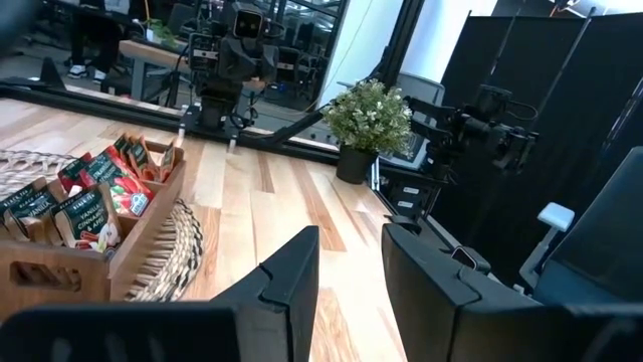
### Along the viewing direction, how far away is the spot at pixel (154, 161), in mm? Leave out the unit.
407

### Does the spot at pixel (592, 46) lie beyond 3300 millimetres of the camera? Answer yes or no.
No.

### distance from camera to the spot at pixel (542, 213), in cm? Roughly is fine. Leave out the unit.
125

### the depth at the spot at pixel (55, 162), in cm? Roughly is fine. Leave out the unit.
43

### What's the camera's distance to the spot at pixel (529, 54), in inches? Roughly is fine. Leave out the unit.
89

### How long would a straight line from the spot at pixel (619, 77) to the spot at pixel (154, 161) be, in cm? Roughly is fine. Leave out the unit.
237

